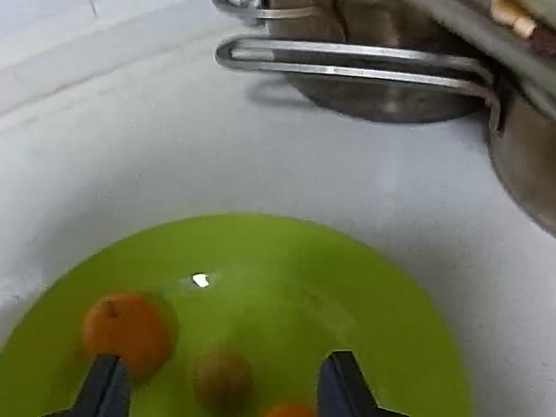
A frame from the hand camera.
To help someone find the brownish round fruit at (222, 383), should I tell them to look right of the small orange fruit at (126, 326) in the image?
yes
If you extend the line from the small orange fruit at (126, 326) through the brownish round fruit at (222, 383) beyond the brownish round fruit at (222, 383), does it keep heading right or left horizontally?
right
